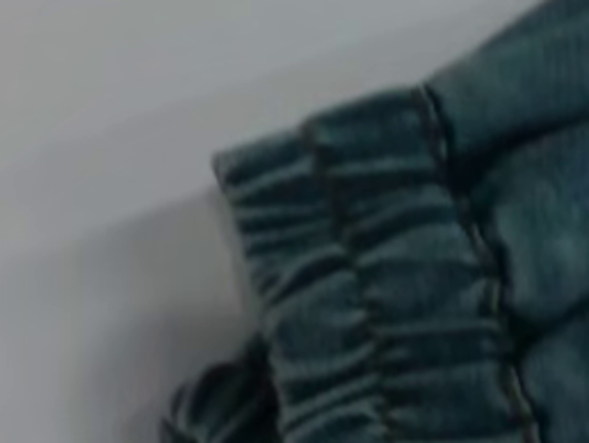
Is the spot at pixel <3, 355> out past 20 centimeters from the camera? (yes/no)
Yes
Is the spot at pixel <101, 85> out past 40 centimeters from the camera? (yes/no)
No
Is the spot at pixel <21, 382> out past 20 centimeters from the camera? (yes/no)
Yes
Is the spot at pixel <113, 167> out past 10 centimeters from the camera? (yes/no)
Yes
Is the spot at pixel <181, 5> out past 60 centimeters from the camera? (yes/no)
No
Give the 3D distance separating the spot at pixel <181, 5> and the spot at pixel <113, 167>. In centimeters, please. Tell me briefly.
approx 4.2 centimeters
